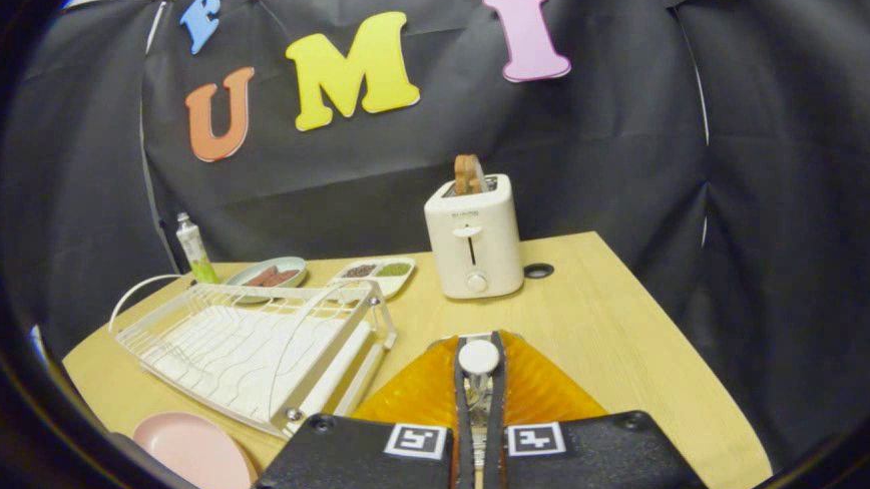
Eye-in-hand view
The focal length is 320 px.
Let's figure out how wide the white toaster at <473, 230> is.
1: 22.6 cm
2: 6.1 cm
3: 43.4 cm
4: 11.8 cm
4

What's the spatial distance between the slotted metal basket at <273, 351> and the white toaster at <473, 230>?
1: 16.4 cm
2: 33.7 cm
2

